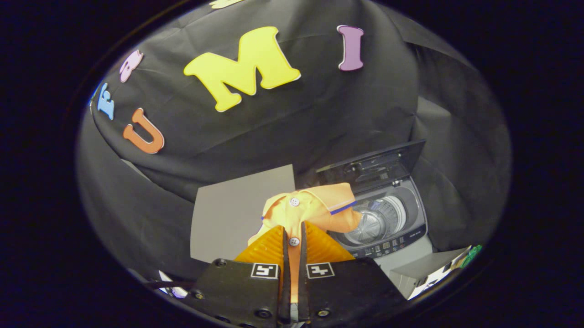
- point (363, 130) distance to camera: 0.707 m.
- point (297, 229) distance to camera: 0.131 m.
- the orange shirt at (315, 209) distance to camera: 0.145 m.
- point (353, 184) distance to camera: 0.412 m.
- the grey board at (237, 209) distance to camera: 0.336 m.
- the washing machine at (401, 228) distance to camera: 0.368 m.
